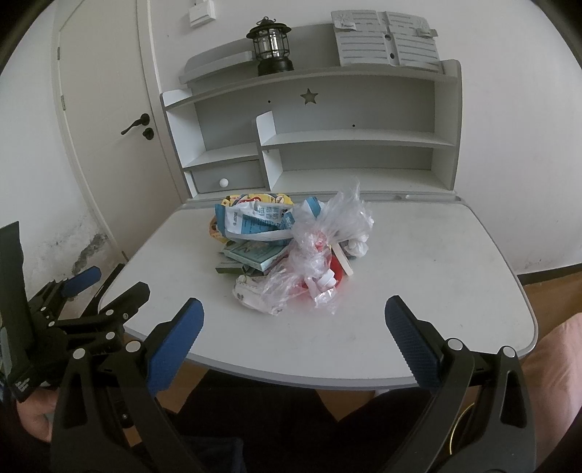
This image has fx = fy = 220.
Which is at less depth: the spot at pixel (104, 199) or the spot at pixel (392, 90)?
the spot at pixel (392, 90)
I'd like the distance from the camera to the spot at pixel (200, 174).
~61.4 centimetres
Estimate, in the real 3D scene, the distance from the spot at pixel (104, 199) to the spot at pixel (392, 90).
~150.9 centimetres
